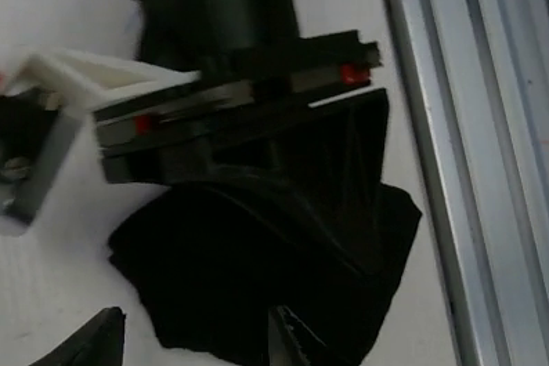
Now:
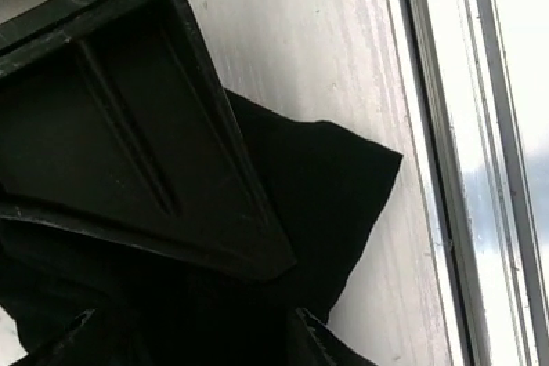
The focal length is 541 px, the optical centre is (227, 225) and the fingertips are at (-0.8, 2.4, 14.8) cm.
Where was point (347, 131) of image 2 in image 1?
[407, 196]
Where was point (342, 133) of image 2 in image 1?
[404, 196]
